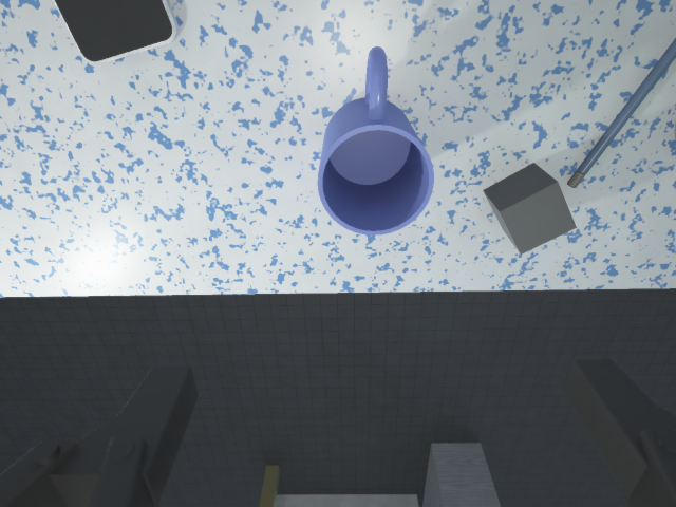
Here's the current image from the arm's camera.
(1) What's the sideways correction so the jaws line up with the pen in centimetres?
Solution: 20.0 cm right
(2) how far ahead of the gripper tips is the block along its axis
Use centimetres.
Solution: 20.2 cm
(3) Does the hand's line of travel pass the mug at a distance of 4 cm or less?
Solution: yes
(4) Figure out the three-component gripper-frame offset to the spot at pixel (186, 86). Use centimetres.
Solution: 12.1 cm left, 3.7 cm up, 25.0 cm forward
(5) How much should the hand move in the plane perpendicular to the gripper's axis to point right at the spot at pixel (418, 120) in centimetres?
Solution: 5.1 cm right, 1.2 cm up
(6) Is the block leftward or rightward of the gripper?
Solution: right
